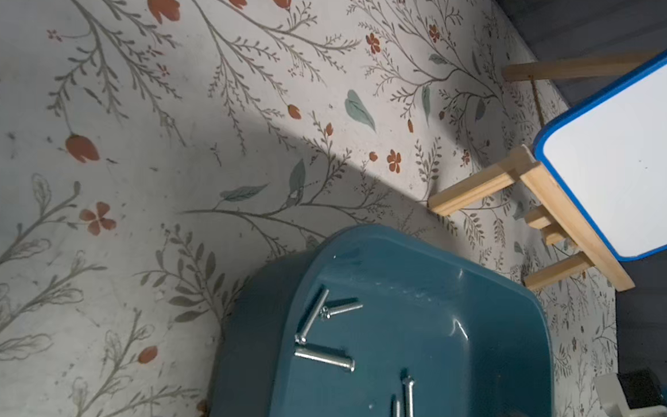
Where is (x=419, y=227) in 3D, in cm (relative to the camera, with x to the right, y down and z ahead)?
(6.4, 1.4, 29.0)

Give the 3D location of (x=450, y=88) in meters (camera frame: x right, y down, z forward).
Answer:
(0.103, -0.098, 0.344)

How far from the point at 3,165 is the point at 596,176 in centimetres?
32.4

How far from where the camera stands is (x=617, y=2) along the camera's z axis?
0.455 meters

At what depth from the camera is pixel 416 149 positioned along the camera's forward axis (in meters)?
0.298

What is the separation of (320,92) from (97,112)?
0.123m

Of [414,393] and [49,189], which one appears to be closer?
[49,189]

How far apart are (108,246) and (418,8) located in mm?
286

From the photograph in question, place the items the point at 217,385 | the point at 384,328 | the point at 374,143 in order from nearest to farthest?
the point at 217,385
the point at 384,328
the point at 374,143

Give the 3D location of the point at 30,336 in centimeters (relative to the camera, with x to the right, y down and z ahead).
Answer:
(-10.4, 4.1, 13.1)

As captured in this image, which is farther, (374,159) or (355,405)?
(374,159)

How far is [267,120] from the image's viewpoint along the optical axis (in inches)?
8.17

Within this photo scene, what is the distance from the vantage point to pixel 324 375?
210mm

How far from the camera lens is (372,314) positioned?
0.239m

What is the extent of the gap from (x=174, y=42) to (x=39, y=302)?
115 millimetres

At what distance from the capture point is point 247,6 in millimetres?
206

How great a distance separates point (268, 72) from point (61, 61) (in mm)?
95

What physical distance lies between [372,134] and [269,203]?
97 mm

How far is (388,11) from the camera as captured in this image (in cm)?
29.2

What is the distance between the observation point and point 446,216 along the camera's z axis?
31.7 centimetres

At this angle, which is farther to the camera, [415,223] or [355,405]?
[415,223]

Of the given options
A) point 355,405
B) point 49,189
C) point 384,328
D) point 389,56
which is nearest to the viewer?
point 49,189

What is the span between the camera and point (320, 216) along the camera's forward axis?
0.740 feet
